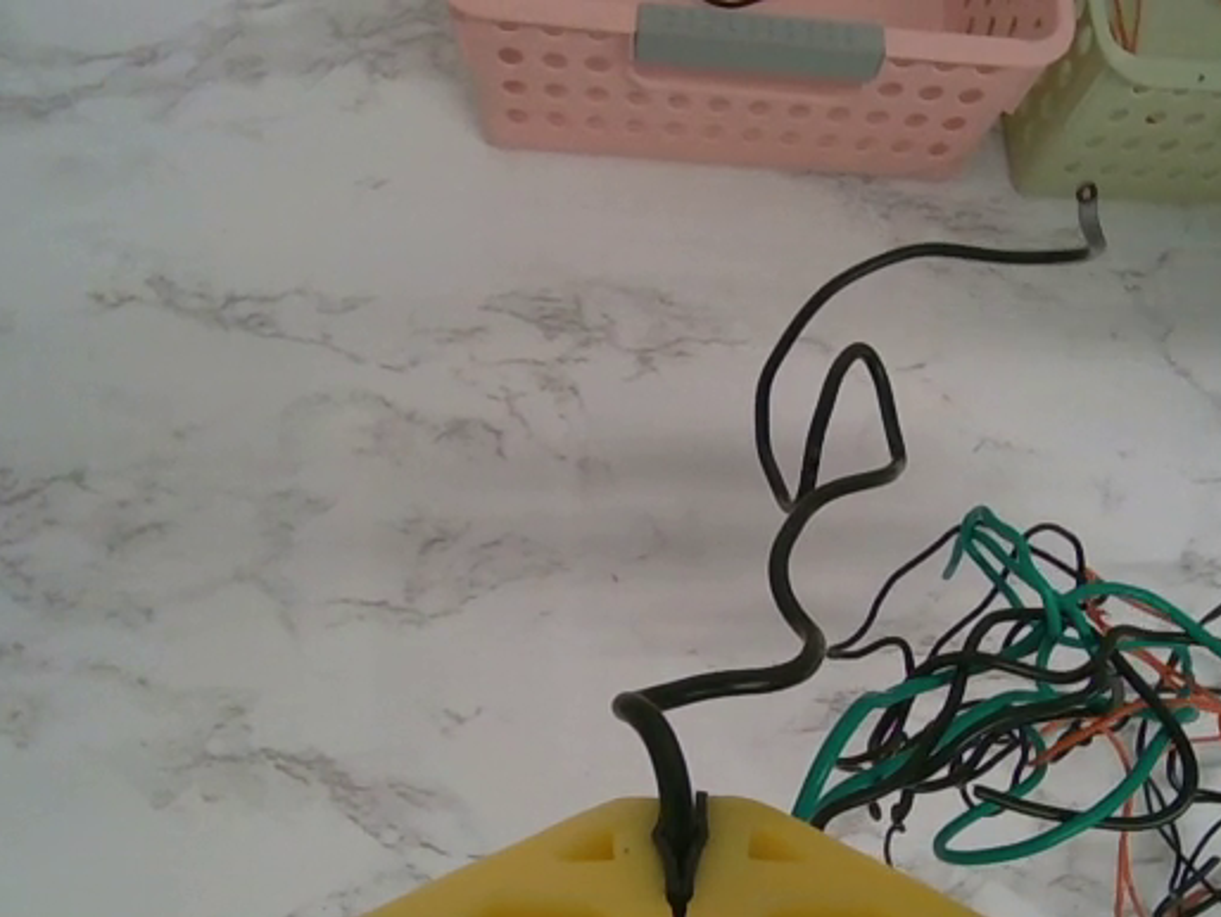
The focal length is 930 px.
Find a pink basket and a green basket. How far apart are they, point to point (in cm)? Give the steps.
Pink basket: at (559, 81), depth ≈ 32.1 cm
Green basket: at (1186, 119), depth ≈ 33.2 cm
Difference in the image plane ≈ 22.5 cm
Depth difference = 33.2 − 32.1 = 1.1 cm
Distance = √(difference in the image plane² + depth difference²) = √(22.5² + 1.1²) = 22.5 cm
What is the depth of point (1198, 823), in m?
0.33
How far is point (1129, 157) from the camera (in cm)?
35.6
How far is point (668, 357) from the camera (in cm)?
35.0
